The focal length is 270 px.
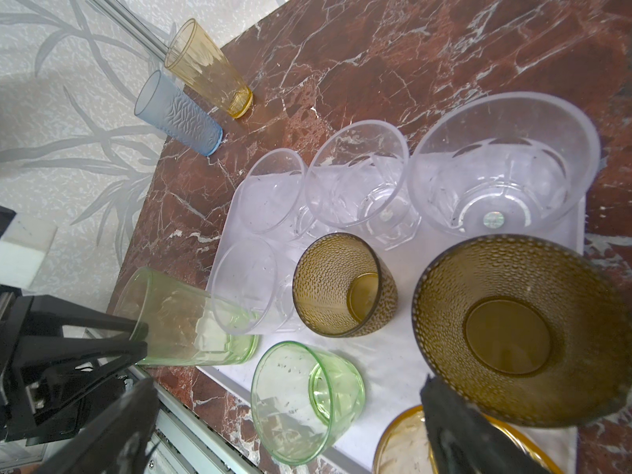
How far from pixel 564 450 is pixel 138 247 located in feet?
2.324

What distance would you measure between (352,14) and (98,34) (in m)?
0.661

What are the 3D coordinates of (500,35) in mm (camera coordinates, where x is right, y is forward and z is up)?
(176, 283, 183)

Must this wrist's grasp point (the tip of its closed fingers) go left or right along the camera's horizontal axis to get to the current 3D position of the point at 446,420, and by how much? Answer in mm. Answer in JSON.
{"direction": "right", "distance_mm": 50}

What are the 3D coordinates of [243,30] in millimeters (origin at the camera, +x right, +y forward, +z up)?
(-184, 648, 478)

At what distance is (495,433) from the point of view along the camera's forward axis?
73 mm

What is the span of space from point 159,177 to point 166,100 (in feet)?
0.882

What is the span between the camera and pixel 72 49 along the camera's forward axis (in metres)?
0.580

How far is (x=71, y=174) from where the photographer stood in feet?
1.923

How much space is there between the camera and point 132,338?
19.6 centimetres

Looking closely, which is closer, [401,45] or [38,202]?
[401,45]

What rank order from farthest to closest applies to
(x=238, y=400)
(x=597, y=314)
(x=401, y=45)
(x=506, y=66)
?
(x=401, y=45)
(x=238, y=400)
(x=506, y=66)
(x=597, y=314)

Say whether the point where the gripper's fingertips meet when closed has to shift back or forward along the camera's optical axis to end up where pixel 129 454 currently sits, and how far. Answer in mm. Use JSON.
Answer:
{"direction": "back", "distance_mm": 19}

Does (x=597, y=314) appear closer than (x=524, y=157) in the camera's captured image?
Yes

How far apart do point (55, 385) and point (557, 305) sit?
12.94 inches

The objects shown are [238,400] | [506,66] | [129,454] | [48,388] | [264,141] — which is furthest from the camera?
[264,141]

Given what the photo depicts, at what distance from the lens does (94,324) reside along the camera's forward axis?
19.0 centimetres

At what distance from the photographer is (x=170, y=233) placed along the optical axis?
0.523 m

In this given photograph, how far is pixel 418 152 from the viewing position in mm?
186

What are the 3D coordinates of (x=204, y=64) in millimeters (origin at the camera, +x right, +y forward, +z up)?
(-179, 407, 256)

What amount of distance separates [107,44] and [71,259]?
525mm

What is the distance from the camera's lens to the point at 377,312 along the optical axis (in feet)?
0.601

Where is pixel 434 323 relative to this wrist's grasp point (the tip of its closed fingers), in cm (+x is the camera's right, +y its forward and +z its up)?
(8.3, 7.8, 0.2)

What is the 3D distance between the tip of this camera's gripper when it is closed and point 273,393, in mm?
150

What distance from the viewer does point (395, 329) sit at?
245 millimetres

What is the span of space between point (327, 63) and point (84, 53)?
0.641 meters

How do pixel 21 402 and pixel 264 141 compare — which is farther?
pixel 264 141
